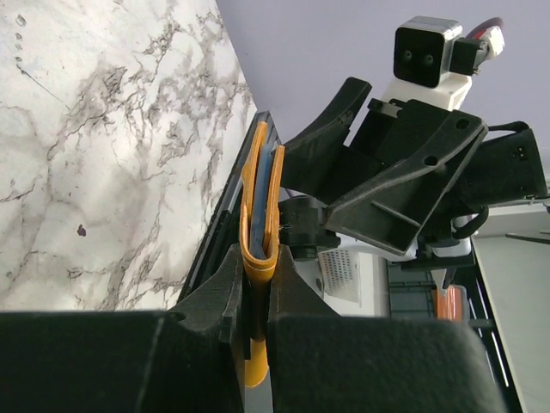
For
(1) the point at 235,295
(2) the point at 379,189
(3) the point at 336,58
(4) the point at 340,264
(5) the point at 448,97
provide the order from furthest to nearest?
(4) the point at 340,264, (3) the point at 336,58, (5) the point at 448,97, (2) the point at 379,189, (1) the point at 235,295

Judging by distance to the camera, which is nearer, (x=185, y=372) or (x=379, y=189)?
(x=185, y=372)

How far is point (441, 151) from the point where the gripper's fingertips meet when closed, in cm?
13.5

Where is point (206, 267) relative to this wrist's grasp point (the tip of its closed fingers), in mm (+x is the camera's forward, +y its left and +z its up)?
(289, 86, -55)

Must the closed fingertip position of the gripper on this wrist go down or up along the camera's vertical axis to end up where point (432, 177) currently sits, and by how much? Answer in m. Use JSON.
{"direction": "up", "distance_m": 0.040}

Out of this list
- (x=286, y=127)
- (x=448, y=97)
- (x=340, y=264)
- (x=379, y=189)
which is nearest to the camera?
(x=379, y=189)

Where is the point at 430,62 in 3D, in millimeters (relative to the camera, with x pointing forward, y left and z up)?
(243, -111, 108)

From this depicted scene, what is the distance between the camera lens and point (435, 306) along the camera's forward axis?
2.37 meters

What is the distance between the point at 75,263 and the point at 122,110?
15.2 centimetres

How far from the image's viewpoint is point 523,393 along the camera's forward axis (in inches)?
86.53

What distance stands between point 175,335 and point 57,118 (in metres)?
0.28

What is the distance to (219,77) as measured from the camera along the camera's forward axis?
0.53 meters

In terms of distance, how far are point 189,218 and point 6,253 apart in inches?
8.25

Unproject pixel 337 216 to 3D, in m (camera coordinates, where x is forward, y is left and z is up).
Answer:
(0.186, -0.033, -0.003)

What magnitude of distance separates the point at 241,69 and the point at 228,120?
16.2 cm

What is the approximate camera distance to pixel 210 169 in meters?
0.47

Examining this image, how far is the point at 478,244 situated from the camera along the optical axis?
2981 mm

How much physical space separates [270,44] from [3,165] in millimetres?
506

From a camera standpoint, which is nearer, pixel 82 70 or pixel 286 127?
pixel 82 70

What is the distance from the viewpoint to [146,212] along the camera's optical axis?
0.34m

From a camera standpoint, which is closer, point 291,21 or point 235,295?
point 235,295

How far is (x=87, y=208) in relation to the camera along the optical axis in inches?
10.79

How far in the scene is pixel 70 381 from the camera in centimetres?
3.0

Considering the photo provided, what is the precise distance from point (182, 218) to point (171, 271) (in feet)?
0.21

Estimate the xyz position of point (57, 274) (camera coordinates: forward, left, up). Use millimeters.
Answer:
(243, 161, -47)

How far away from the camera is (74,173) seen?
10.48 inches

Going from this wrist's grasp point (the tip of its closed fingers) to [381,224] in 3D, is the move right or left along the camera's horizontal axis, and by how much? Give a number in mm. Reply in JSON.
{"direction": "right", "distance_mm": 73}
